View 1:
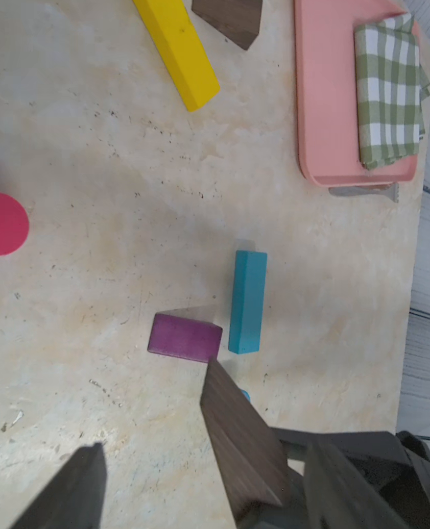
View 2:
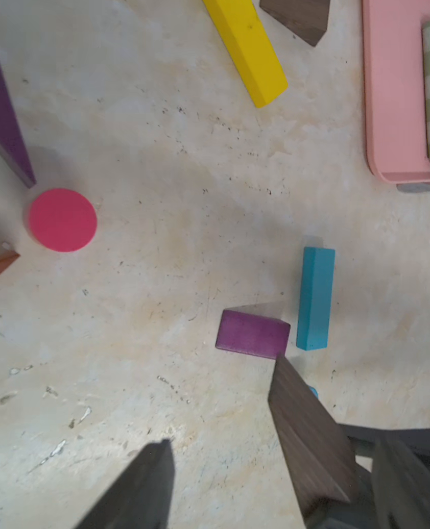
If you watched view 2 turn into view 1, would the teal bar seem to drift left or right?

left

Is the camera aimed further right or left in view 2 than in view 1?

left

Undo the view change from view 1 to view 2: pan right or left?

right

